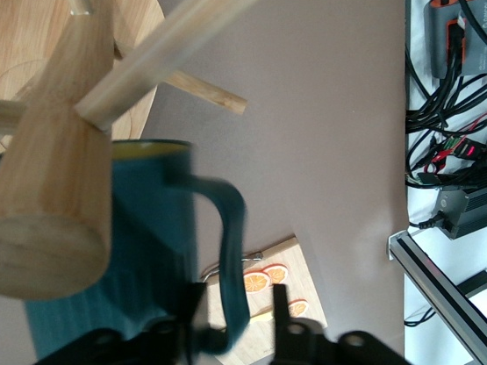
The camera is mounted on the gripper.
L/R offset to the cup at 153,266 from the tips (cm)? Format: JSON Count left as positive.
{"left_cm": 3.2}

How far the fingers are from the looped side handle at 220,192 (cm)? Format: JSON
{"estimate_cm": 6.7}

